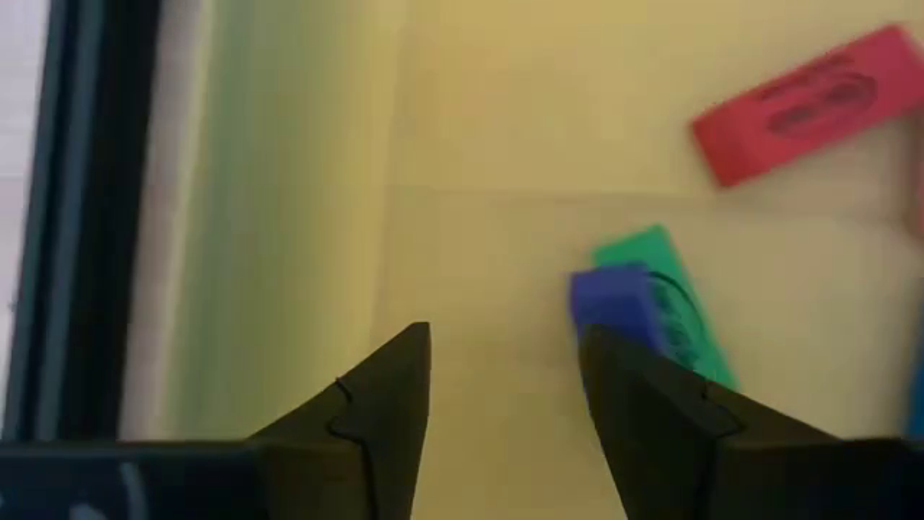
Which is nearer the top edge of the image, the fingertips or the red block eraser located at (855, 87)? The red block eraser located at (855, 87) is nearer the top of the image than the fingertips.
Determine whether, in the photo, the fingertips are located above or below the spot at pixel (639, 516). The fingertips appear above the spot at pixel (639, 516) in the photo.
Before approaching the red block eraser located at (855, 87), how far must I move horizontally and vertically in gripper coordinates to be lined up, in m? Move the gripper 0.083 m right and 0.057 m up.
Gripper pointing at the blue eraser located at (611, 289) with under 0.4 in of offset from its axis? nope
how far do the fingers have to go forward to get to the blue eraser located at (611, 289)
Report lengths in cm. I'd say 0.8 cm.
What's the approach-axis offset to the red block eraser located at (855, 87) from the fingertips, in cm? Looks like 2.2 cm.
